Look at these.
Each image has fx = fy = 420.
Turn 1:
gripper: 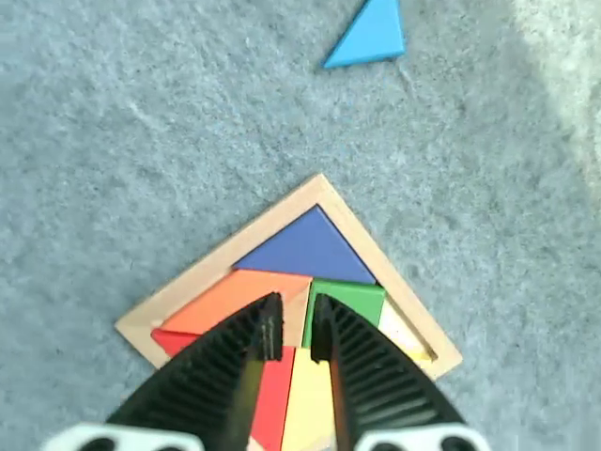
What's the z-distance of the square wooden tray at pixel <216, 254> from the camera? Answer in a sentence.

It's about 19.1 centimetres away.

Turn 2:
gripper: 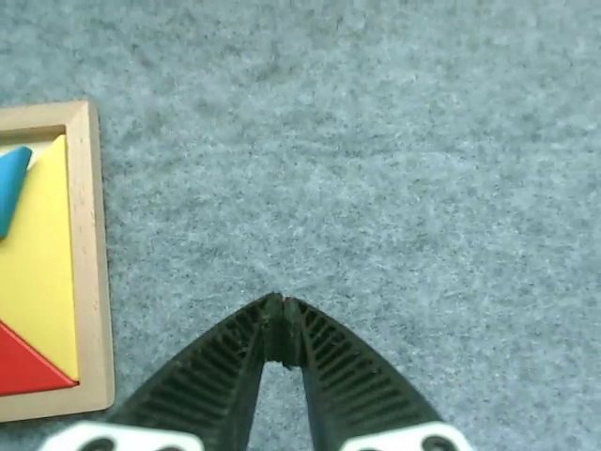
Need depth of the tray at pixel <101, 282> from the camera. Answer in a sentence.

Its depth is about 16.8 centimetres.

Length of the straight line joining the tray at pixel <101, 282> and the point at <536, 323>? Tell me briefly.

Close to 17.7 centimetres.

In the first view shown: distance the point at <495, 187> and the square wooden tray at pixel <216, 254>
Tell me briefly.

Close to 13.3 centimetres.

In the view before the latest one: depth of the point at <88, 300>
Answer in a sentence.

I'd estimate 20.2 centimetres.

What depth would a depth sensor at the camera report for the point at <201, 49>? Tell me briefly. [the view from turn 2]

18.6 centimetres.

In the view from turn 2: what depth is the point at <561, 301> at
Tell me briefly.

Close to 17.8 centimetres.

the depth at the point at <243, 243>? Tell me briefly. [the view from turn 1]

Looks like 19.0 centimetres.

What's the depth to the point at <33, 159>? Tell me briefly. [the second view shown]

Depth: 17.4 centimetres.

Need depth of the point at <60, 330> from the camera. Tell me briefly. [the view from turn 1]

Somewhere near 20.5 centimetres.

